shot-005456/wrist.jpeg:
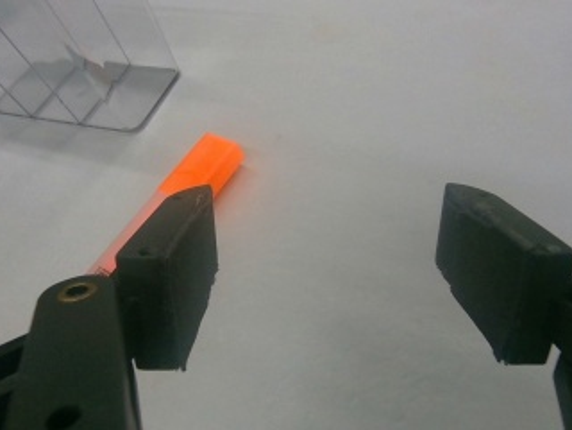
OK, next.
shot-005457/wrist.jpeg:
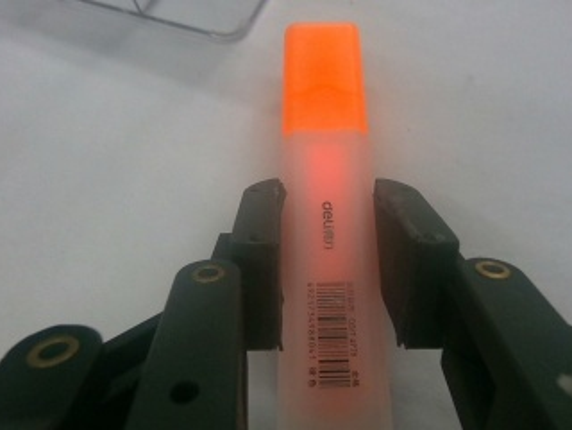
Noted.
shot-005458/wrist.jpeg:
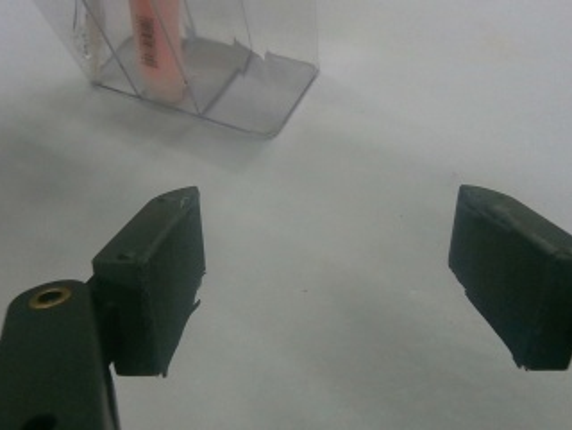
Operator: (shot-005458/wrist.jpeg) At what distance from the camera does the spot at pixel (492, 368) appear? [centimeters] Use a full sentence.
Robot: The camera depth at the spot at pixel (492, 368) is 12.7 centimeters.
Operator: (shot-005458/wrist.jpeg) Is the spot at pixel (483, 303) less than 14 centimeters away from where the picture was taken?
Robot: Yes.
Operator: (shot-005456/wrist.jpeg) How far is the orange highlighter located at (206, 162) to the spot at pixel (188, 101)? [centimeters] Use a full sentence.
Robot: The distance separating the orange highlighter located at (206, 162) and the spot at pixel (188, 101) is roughly 7.2 centimeters.
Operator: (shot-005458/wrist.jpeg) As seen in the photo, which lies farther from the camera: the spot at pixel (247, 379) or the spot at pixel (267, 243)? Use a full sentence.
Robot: Of the spot at pixel (247, 379) and the spot at pixel (267, 243), the more remote from the camera is the spot at pixel (267, 243).
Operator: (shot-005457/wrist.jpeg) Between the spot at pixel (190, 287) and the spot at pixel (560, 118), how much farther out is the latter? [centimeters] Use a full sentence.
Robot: Taking the spot at pixel (190, 287) as the reference, the spot at pixel (560, 118) is farther away by 5.9 centimeters.
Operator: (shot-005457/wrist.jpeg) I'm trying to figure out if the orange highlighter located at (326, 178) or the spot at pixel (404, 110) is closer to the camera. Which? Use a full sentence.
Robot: In the comparison between the orange highlighter located at (326, 178) and the spot at pixel (404, 110), the closer to the camera is the orange highlighter located at (326, 178).
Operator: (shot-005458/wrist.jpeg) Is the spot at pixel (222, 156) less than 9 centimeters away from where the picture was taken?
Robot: No.
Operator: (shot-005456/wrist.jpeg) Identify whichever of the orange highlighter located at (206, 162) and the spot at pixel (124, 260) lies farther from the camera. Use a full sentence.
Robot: Between the orange highlighter located at (206, 162) and the spot at pixel (124, 260), the more distant from the lens is the orange highlighter located at (206, 162).
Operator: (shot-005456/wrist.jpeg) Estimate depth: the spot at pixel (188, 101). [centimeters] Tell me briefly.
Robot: The spot at pixel (188, 101) sits 24.0 centimeters from the camera.
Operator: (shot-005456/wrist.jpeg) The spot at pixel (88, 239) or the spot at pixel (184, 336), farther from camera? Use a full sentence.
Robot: Between the spot at pixel (88, 239) and the spot at pixel (184, 336), the object deeper in the scene is the spot at pixel (88, 239).
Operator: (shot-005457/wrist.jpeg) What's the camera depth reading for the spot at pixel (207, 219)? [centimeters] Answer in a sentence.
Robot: The camera's distance to the spot at pixel (207, 219) comes out to 12.1 centimeters.
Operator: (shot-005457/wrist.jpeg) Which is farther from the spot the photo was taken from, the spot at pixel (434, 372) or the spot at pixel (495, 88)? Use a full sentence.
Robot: Of the spot at pixel (434, 372) and the spot at pixel (495, 88), the one sitting further away is the spot at pixel (495, 88).
